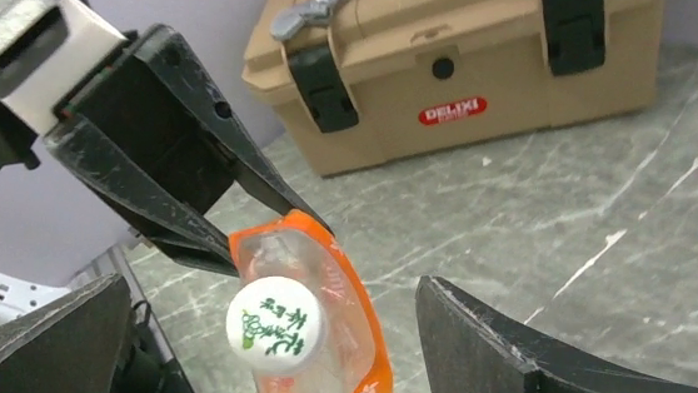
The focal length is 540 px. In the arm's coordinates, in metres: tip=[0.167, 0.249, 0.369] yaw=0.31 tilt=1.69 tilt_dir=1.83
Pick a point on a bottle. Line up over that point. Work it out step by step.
Bottle: pixel (304, 333)
Spot straight below the gripper: (303, 328)
Error right in the image ≈ 0.000 m
Error up in the image ≈ 0.000 m
Image right, in the arm's axes = (cos(yaw), sin(yaw)) = (cos(0.31), sin(0.31)) = (0.952, 0.305)
Image up, in the arm's axes = (-sin(yaw), cos(yaw)) = (-0.305, 0.952)
Move = error right · image right + error up · image up = 0.000 · (0.952, 0.305) + 0.000 · (-0.305, 0.952) = (0.000, 0.000) m
Target = tip + move = (0.167, 0.249) + (0.000, 0.000) = (0.167, 0.249) m
Distance to move = √(0.000² + 0.000²) = 0.000 m
Lined up already (within 0.02 m)? 0.000 < 0.02, so yes
